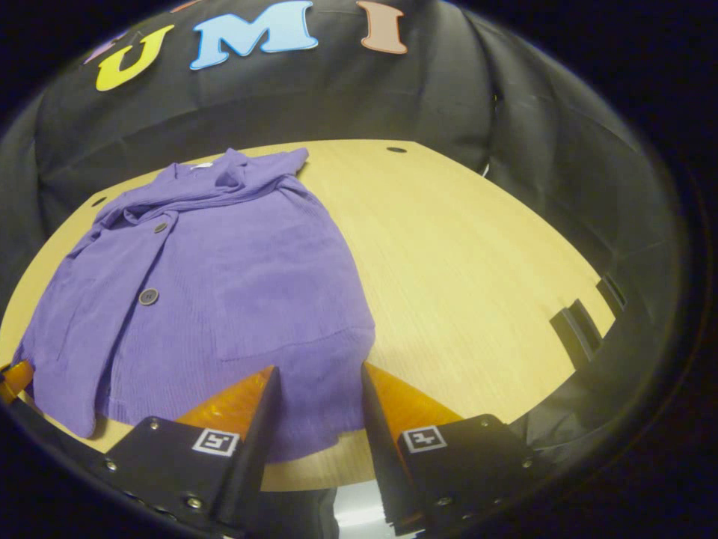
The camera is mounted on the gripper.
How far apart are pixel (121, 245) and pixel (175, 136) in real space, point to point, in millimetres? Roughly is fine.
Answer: 497 mm.
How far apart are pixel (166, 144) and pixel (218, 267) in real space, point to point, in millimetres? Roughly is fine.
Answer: 631 mm.
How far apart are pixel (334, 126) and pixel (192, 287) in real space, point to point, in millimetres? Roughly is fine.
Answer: 654 mm.
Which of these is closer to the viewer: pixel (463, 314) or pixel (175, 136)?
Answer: Pixel (463, 314).
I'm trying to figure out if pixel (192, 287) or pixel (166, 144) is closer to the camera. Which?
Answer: Pixel (192, 287).
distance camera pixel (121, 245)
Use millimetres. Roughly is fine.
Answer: 202 mm.
